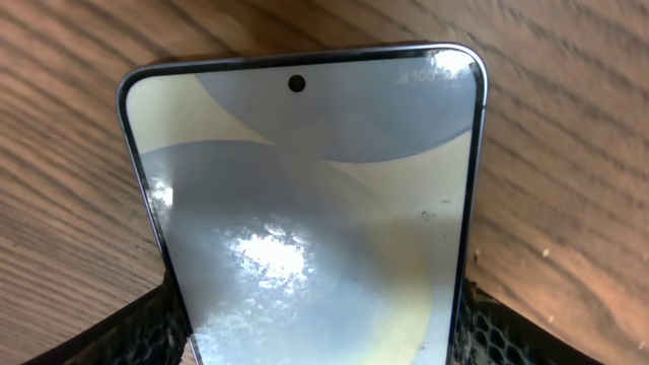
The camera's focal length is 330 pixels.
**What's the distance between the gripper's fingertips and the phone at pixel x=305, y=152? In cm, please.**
Around 4.7 centimeters

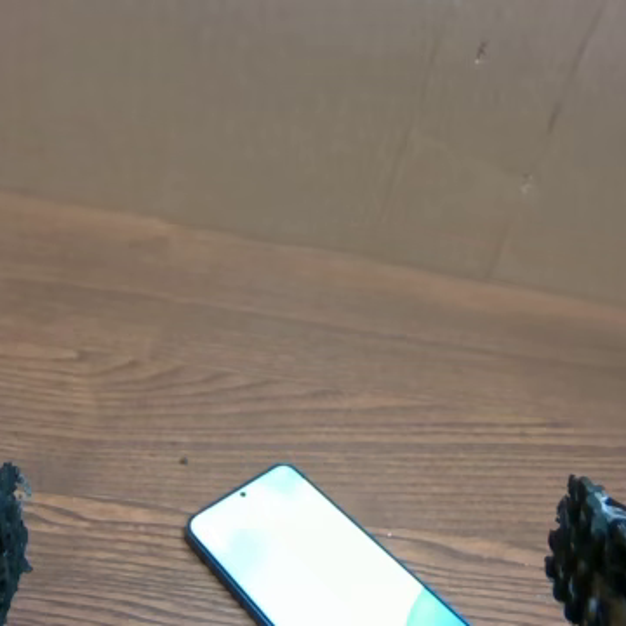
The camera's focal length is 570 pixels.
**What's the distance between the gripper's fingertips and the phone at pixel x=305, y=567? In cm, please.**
Around 19.9 centimeters

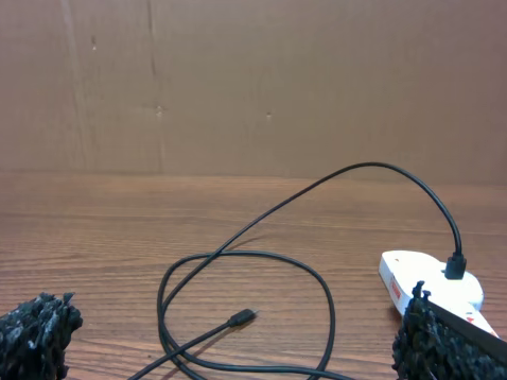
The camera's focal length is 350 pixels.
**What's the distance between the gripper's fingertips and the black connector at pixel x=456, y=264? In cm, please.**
Around 26.9 centimeters

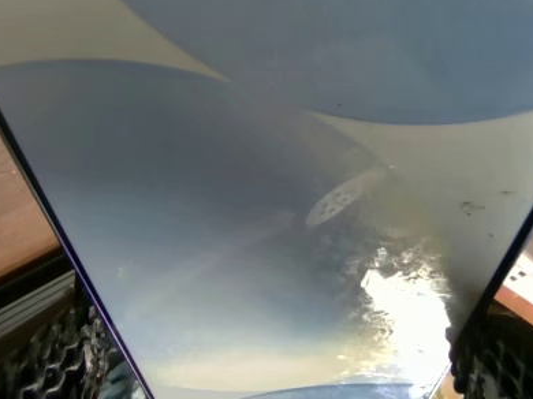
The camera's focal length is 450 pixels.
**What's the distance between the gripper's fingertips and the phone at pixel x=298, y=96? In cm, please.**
Around 5.5 centimeters

